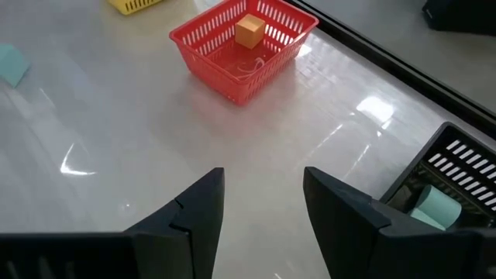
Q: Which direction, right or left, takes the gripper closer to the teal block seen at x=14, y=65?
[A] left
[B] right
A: A
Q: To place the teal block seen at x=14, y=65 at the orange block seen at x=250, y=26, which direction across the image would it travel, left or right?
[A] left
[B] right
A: B
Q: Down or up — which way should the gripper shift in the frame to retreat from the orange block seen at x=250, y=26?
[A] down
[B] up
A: A
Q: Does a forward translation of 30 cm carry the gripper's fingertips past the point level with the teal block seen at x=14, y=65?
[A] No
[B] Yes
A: B
